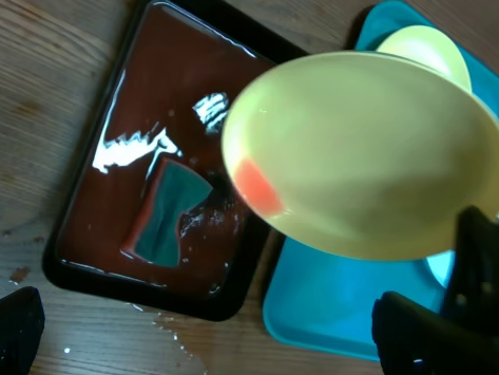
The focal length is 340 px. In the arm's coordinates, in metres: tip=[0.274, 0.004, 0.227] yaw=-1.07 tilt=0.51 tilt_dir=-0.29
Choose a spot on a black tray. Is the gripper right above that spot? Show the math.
Black tray: pixel (81, 195)
Spot straight below the gripper: (113, 195)
Gap right in the picture ~ -0.028 m
Gap up in the picture ~ 0.001 m
Picture right, in the arm's axes = (cos(yaw), sin(yaw)) = (cos(-1.07), sin(-1.07)) = (0.480, -0.877)
Picture up, in the arm's axes = (-sin(yaw), cos(yaw)) = (0.877, 0.480)
Move = gap right * picture right + gap up * picture up = -0.028 * (0.480, -0.877) + 0.001 * (0.877, 0.480) = (-0.013, 0.025) m
Target = tip + move = (0.274, 0.004) + (-0.013, 0.025) = (0.261, 0.029) m
Length of the move = sqrt((-0.013)**2 + 0.025**2) = 0.028 m
Lined up (within 0.02 m)? 0.028 >= 0.02, so no
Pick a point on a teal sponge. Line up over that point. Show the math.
Teal sponge: pixel (168, 210)
Spot straight below the gripper: (113, 195)
Gap right in the picture ~ 0.050 m
Gap up in the picture ~ -0.016 m
Picture right, in the arm's axes = (cos(yaw), sin(yaw)) = (cos(-1.07), sin(-1.07)) = (0.480, -0.877)
Picture up, in the arm's axes = (-sin(yaw), cos(yaw)) = (0.877, 0.480)
Move = gap right * picture right + gap up * picture up = 0.050 * (0.480, -0.877) + (-0.016) * (0.877, 0.480) = (0.010, -0.052) m
Target = tip + move = (0.274, 0.004) + (0.010, -0.052) = (0.284, -0.048) m
Length of the move = sqrt(0.010**2 + (-0.052)**2) = 0.053 m
Lined up to begin with (within 0.02 m)? 0.053 >= 0.02, so no
